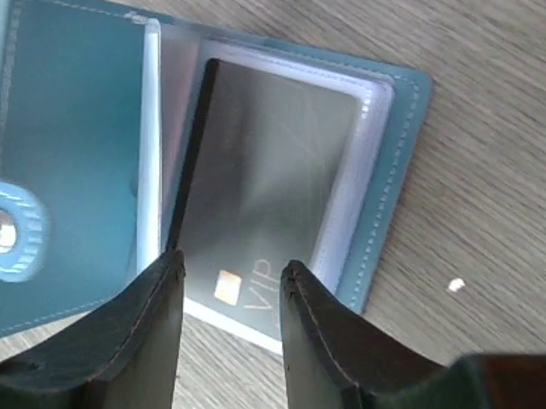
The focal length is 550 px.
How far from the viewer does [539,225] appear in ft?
0.536

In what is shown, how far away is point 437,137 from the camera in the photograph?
171mm

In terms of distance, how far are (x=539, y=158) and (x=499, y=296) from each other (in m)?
0.043

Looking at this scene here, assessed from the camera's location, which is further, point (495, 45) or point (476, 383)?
point (495, 45)

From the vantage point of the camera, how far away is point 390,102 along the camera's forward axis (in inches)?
6.72

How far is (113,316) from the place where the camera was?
3.80 inches

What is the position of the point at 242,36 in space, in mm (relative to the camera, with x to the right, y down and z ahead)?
(-11, -58, 189)

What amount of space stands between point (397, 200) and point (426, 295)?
0.106ft

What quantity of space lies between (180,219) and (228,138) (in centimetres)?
3.5

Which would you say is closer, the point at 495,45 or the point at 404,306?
the point at 495,45

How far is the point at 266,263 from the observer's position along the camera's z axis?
18.6 cm

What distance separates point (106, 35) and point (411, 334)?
0.438 ft

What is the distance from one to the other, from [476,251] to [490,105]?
4.4cm

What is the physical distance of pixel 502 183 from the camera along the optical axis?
0.166 metres

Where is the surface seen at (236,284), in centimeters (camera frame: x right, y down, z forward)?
(-1.3, 2.8, 19.1)

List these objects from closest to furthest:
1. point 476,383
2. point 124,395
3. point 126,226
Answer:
point 476,383 → point 124,395 → point 126,226

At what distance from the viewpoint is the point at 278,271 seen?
18.5cm

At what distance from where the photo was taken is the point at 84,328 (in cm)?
9.0

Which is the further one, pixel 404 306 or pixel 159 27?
pixel 404 306

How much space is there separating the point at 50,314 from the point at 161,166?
58 millimetres

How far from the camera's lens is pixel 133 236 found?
7.35 inches

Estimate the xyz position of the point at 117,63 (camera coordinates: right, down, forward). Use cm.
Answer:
(-4.5, -4.1, 15.5)

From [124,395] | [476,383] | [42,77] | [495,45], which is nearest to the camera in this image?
[476,383]
